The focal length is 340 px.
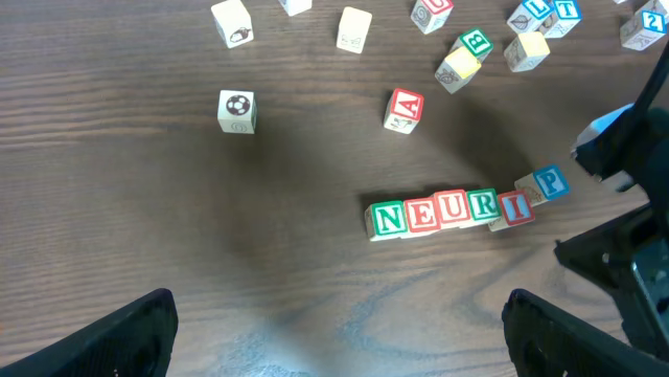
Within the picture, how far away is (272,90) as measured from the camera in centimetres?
35.1

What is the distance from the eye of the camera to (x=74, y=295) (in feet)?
0.909

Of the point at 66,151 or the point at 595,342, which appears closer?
the point at 595,342

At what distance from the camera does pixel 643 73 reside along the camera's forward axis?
0.417 meters

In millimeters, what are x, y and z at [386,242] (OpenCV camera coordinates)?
(46, 50, 320)

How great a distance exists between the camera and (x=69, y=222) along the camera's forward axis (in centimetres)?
29.3

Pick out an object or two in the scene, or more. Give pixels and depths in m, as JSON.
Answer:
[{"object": "soccer-ball block", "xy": [235, 111], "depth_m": 0.307}]

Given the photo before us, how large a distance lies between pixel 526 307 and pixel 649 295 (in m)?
0.146

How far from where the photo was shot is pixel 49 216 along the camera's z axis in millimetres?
292

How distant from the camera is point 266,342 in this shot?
284mm

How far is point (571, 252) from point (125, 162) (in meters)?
0.382

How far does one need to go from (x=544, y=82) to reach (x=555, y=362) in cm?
41.5

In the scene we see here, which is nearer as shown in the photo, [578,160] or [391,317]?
[578,160]

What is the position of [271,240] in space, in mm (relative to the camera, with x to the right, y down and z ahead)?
(-60, 46, 308)

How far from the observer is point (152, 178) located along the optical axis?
31.1 centimetres

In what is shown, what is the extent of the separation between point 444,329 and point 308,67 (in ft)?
0.959

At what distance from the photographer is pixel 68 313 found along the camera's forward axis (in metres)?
0.273

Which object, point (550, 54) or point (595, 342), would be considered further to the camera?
point (550, 54)
